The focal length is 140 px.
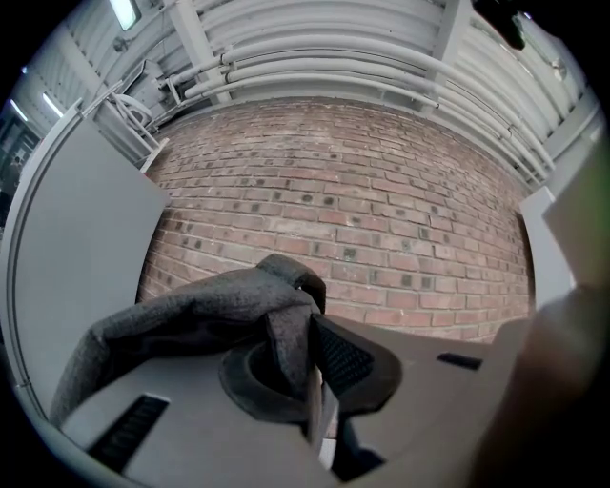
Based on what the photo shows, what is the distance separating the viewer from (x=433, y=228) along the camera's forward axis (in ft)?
1.443

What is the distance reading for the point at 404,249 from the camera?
0.424 m

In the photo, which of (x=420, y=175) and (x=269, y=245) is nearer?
(x=269, y=245)

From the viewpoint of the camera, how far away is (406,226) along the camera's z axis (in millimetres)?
446

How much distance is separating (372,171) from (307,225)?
365 mm

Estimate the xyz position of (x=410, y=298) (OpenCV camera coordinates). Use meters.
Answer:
(0.331, 0.171, 0.377)

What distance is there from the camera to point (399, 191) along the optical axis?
48.9 centimetres

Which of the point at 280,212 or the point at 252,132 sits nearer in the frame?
the point at 280,212

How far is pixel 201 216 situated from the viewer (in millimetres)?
520

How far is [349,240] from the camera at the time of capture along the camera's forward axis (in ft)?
1.464

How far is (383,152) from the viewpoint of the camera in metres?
0.559

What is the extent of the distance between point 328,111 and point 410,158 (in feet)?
1.879

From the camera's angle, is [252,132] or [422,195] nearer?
[422,195]

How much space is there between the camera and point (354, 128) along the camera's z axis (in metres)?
0.625

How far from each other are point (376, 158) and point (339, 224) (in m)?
0.383

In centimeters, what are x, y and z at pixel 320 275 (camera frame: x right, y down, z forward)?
(4.8, 9.4, 42.0)

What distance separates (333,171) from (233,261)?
50.6 cm
